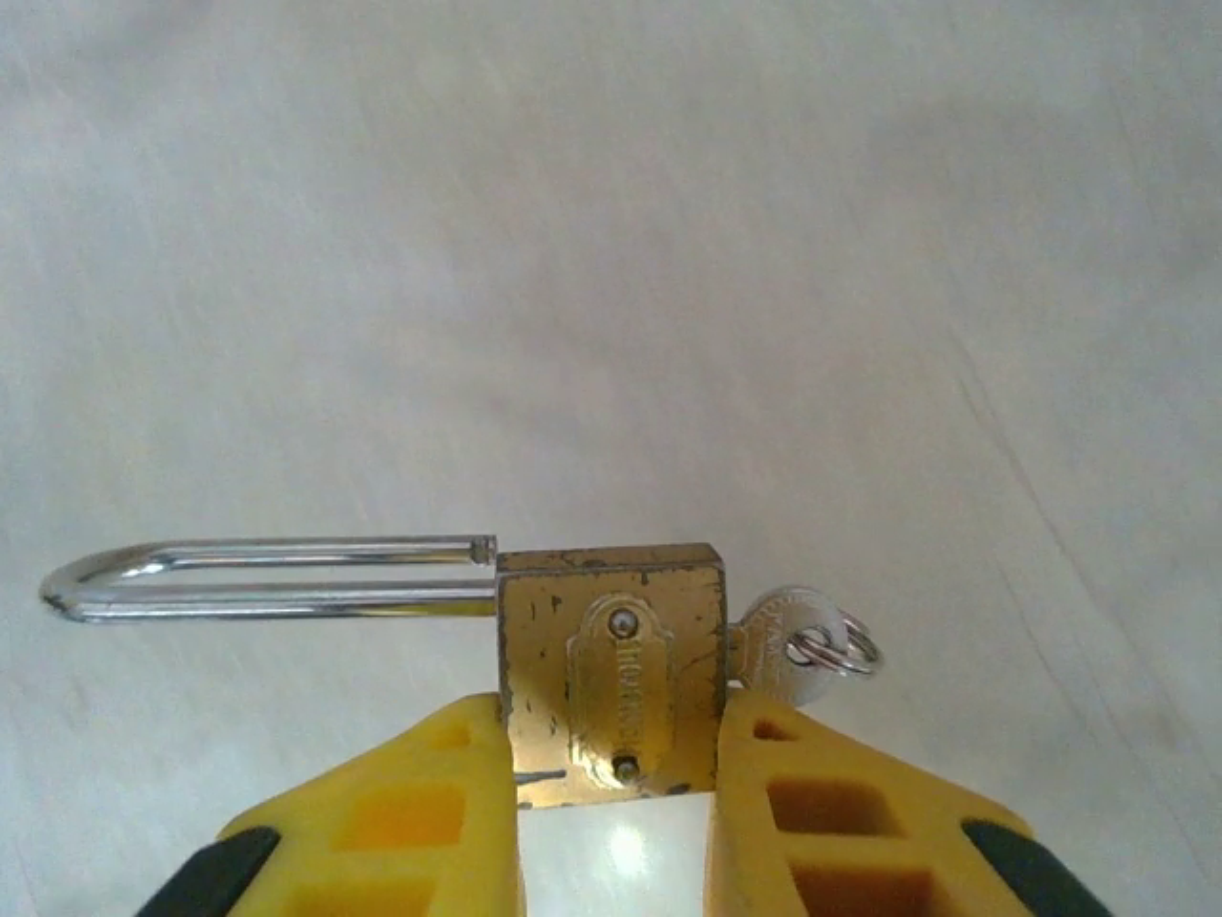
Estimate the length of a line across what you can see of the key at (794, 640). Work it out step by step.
Real span: about 1.4 cm
Edge pixels: (773, 591), (817, 695)
Apparent span = sqrt((817 - 773)^2 + (695 - 591)^2) = 113 px
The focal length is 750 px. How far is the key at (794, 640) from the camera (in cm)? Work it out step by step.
Depth = focal length * real span / apparent span = 750 * 1.4 / 113 = 9.3 cm
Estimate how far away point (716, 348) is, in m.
0.117
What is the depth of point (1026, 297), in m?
0.102
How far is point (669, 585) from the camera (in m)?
0.084
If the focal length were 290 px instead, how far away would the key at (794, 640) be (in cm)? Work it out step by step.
Depth = focal length * real span / apparent span = 290 * 1.4 / 113 = 3.6 cm
